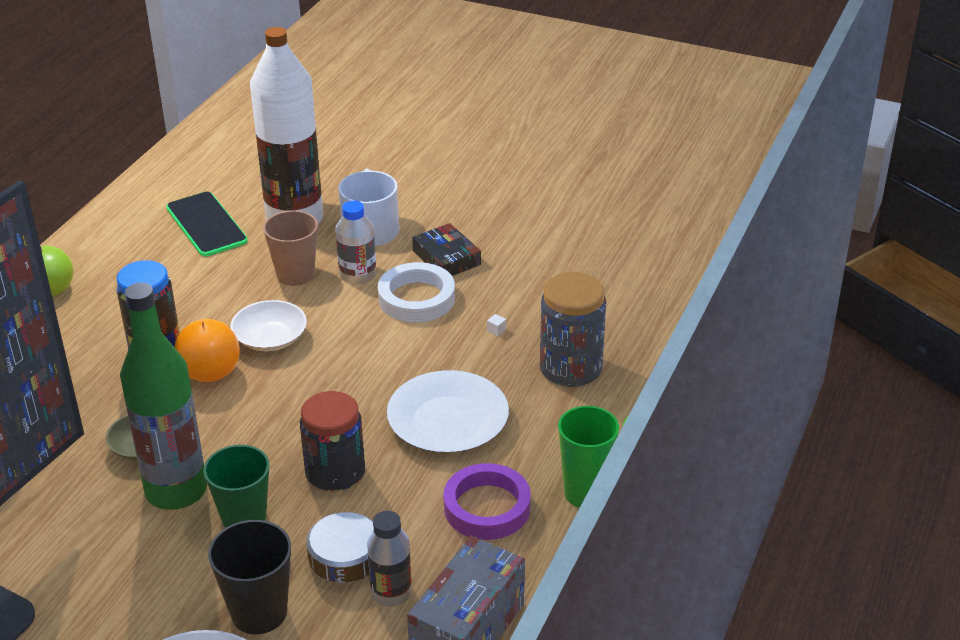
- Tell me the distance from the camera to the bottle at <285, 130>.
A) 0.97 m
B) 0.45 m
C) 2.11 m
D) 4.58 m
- C)
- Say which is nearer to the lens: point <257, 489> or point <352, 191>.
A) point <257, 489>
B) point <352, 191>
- A)
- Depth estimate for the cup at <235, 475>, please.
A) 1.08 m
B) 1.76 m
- B)
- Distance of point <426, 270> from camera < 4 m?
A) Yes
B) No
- A)
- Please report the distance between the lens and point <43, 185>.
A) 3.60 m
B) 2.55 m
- A)
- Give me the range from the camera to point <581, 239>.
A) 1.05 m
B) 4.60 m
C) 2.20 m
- C)
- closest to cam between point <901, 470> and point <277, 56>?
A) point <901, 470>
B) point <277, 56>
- B)
